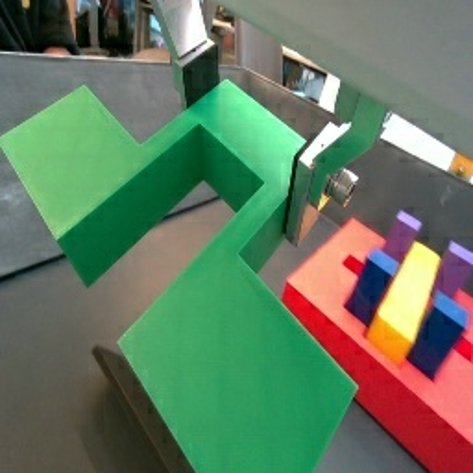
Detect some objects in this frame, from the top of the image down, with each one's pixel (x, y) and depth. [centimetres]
1. purple block: [405, 228]; 40.5 cm
2. purple block: [457, 263]; 37.5 cm
3. blue block: [379, 270]; 30.9 cm
4. blue block: [446, 320]; 27.7 cm
5. yellow block: [394, 329]; 29.4 cm
6. red block: [433, 420]; 27.2 cm

